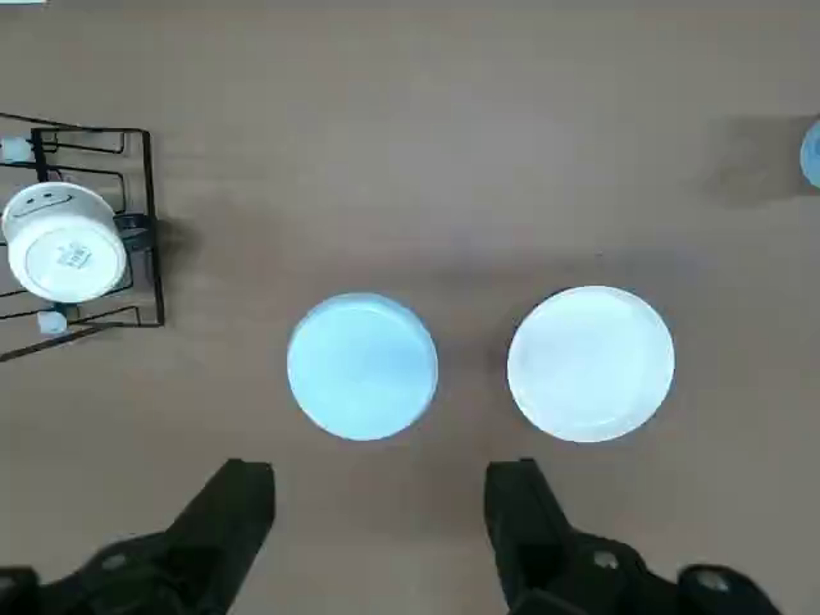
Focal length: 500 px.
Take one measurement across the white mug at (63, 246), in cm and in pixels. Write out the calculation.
Physical span: about 12.2 cm
Edge pixels: (45, 182), (80, 303)
Apparent span = sqrt((80 - 45)^2 + (303 - 182)^2) = 126 px
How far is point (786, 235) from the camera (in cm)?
53.2
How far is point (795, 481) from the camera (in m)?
0.589
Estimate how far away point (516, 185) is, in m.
0.540
